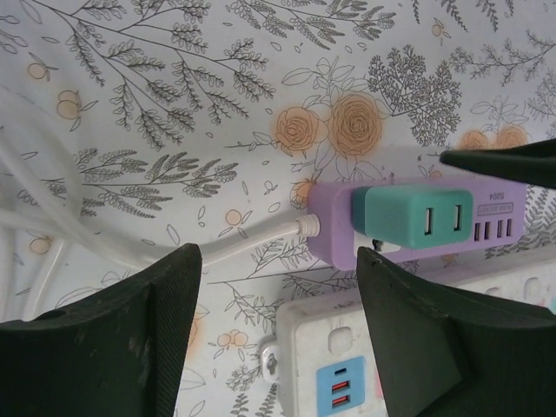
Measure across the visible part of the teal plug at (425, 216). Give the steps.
True span: about 5.8 cm
Edge pixels: (352, 216), (472, 216)
Span in the image = 472 - 352 = 120 px
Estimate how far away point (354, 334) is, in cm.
20.5
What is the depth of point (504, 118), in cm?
26.5
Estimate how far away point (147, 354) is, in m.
0.088
